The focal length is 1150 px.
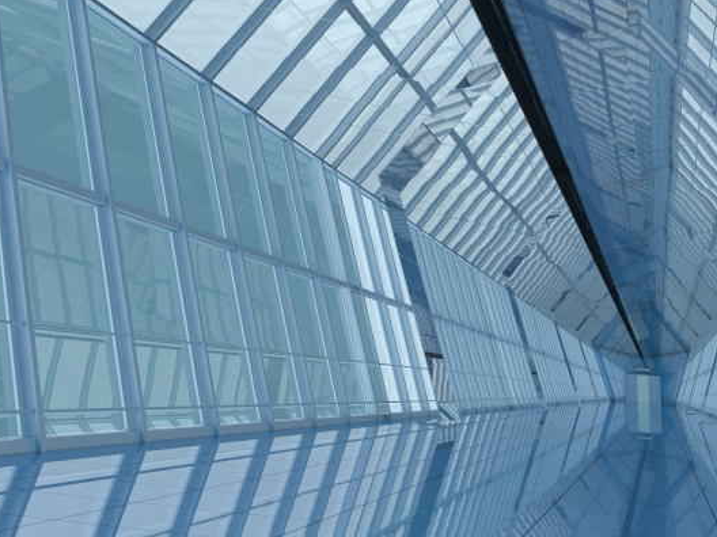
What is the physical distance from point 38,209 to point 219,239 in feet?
75.3

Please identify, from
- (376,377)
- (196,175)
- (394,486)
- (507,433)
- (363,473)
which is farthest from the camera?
(376,377)

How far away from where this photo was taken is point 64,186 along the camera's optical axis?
10935mm

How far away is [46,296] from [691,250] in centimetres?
1845

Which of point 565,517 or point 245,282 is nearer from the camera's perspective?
point 565,517

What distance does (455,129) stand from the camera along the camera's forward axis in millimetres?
14991

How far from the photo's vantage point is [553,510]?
7936 mm

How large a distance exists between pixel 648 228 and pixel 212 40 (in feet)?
41.9

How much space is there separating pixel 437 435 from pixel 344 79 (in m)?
5.78

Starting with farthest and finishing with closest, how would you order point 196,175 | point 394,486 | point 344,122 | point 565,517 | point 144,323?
point 196,175, point 144,323, point 344,122, point 394,486, point 565,517

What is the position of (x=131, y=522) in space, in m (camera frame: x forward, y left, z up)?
(5.88, 1.07, -1.15)

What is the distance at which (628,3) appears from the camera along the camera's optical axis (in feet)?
30.8

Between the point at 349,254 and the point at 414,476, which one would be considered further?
the point at 349,254

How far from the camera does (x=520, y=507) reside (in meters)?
7.96

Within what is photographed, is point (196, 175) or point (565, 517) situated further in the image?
point (196, 175)

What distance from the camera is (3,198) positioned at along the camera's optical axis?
9.86m

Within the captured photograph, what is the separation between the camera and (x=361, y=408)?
36.6 m

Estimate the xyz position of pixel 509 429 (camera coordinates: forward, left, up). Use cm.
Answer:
(2158, -260, -263)

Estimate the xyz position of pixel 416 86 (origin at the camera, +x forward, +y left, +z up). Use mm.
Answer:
(12821, -653, 1997)

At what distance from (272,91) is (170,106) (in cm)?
2207

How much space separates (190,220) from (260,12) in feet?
76.7

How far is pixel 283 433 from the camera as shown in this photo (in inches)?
585

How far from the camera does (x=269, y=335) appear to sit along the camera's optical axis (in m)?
33.2
